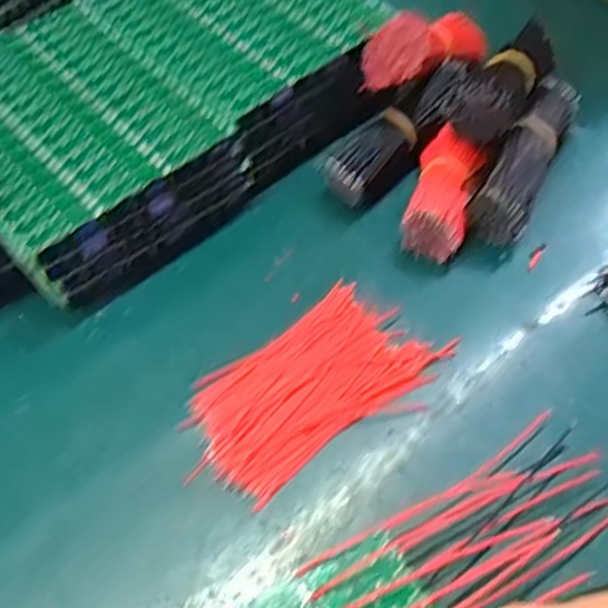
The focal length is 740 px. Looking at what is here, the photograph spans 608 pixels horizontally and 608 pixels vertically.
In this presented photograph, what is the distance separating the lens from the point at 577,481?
31.1cm

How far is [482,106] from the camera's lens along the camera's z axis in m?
0.38

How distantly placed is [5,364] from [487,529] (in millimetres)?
235

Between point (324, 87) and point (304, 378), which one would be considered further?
point (324, 87)

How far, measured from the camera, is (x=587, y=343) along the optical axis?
1.193 feet

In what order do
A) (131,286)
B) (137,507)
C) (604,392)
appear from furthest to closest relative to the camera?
(131,286) → (604,392) → (137,507)

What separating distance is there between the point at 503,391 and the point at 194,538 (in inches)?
6.15

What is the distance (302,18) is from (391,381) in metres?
0.22

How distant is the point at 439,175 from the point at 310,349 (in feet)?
0.40

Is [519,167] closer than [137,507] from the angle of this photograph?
No

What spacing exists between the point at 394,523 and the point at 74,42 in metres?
0.31

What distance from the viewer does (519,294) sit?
1.252 ft

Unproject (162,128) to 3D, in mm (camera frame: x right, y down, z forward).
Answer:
(-73, -89, 379)

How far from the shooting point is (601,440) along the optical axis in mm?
331

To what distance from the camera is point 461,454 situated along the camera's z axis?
1.073 feet

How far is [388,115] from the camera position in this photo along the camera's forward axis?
414 mm

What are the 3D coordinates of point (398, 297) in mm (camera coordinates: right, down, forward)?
(47, -3, 374)

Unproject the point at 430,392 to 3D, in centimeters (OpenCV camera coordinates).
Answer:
(5.9, 4.1, 34.8)

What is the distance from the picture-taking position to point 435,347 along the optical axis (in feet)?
1.18

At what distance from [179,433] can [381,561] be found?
0.11 meters

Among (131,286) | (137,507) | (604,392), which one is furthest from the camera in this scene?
(131,286)

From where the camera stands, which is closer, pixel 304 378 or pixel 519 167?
pixel 304 378

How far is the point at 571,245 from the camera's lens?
0.39m
